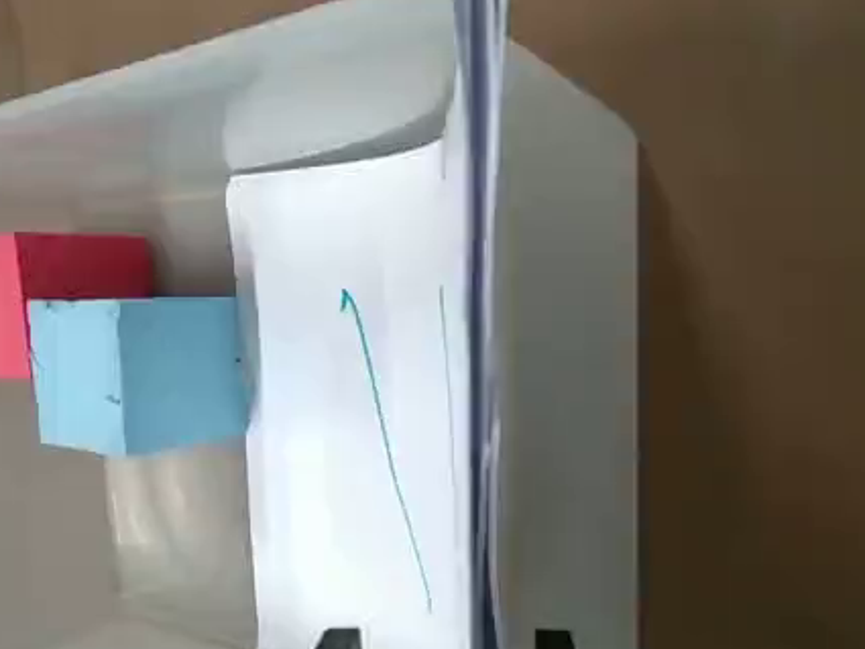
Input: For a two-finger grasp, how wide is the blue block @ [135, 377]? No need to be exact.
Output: It's about 0.06 m across.
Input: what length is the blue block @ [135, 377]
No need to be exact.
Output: Probably 0.08 m.
